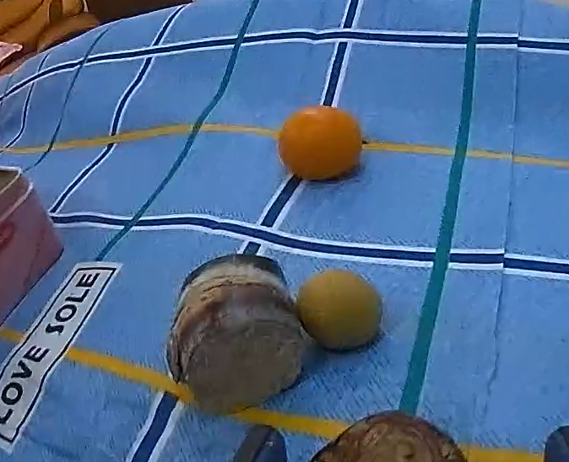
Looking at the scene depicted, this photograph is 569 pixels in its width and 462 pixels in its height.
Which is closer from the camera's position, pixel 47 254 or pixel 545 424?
pixel 545 424

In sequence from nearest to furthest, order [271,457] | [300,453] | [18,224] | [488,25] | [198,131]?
[271,457] → [300,453] → [18,224] → [488,25] → [198,131]

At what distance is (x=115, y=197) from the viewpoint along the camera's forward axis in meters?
0.289

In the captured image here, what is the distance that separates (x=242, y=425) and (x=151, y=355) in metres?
0.048

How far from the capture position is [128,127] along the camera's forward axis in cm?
34.2

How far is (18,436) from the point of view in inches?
6.63

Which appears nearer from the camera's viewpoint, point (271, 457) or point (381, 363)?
point (271, 457)

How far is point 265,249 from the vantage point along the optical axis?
0.217 m

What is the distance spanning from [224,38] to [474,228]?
235 mm

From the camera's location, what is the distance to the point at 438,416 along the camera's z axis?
138mm

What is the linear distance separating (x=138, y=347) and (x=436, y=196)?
139 millimetres

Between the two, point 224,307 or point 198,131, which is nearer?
point 224,307

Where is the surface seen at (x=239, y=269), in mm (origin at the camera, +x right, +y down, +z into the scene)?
(-14, 11, 158)

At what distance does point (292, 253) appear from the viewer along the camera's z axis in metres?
0.212

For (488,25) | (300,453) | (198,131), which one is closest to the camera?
(300,453)

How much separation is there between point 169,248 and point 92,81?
0.228 m

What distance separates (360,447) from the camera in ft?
0.378

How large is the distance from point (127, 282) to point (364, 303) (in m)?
0.112

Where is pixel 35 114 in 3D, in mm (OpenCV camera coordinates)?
(-231, -110, 427)

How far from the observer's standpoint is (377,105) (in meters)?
0.280

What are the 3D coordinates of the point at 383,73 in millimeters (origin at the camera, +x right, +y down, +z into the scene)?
(53, -92, 286)

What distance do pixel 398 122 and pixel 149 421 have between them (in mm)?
195

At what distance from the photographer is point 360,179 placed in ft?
0.806
